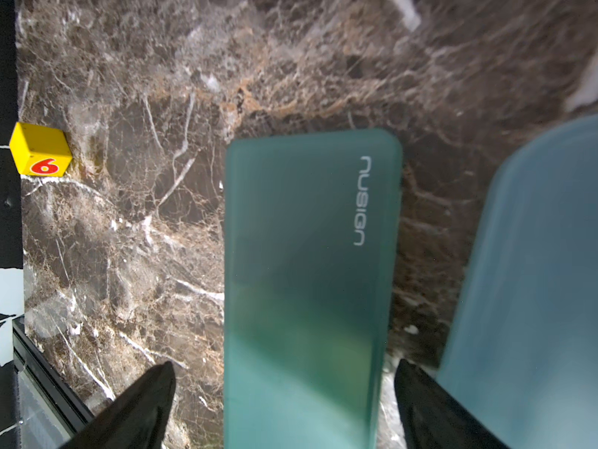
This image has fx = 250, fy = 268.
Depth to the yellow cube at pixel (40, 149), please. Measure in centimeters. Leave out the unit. 18.8
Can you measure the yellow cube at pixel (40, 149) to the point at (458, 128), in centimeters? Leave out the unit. 28.1
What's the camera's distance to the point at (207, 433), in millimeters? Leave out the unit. 164
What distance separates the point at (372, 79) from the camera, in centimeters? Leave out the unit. 10.4
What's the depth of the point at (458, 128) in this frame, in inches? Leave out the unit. 3.7
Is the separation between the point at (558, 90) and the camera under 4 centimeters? no
